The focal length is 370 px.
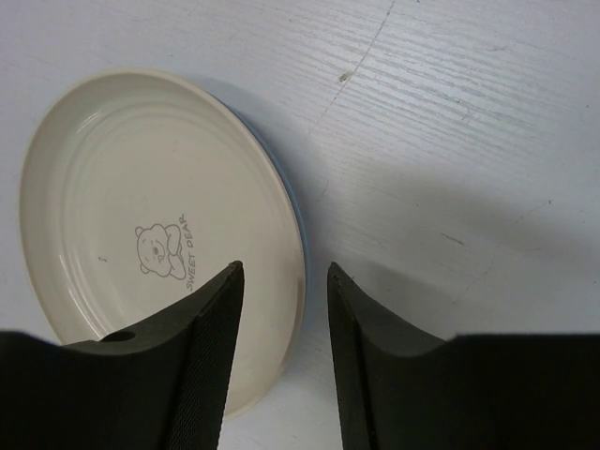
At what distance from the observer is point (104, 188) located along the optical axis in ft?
0.79

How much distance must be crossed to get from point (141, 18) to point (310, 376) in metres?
0.23

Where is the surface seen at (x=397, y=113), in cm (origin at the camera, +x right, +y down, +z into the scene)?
(4.7, -5.7, 17.8)

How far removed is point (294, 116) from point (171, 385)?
0.512 ft

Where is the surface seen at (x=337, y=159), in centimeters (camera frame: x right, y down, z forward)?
(2.0, -3.7, 19.1)

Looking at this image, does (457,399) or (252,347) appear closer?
(457,399)

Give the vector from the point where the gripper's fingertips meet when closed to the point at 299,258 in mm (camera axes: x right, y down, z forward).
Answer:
(6, -4, 17)

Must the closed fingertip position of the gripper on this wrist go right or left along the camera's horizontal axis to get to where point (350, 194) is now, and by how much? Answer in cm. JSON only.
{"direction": "right", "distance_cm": 3.2}

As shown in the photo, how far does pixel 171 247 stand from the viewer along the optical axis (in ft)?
0.77

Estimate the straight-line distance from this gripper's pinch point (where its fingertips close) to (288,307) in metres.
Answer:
0.04

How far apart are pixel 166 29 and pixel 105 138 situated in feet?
0.25

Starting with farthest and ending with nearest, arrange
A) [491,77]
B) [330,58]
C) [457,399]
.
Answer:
[330,58] > [491,77] > [457,399]

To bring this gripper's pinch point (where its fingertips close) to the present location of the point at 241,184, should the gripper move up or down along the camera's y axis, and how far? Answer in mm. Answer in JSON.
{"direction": "up", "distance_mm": 42}

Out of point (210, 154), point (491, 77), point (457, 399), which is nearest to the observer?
point (457, 399)

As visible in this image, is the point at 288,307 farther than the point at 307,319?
No

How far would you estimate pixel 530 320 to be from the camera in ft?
0.57

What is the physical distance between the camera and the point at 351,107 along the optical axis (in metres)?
0.18

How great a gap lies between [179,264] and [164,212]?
3.5cm

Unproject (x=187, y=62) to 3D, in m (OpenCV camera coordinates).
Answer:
(-0.065, -0.097, 0.209)

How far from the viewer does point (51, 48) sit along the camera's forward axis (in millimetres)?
239

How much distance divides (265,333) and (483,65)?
0.555 feet

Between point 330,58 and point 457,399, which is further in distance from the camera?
point 330,58

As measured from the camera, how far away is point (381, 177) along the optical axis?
0.610 ft

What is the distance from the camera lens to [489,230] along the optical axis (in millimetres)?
174

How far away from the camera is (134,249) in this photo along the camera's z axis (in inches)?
9.60

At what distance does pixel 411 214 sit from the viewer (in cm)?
18.4

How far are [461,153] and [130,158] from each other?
0.629 ft
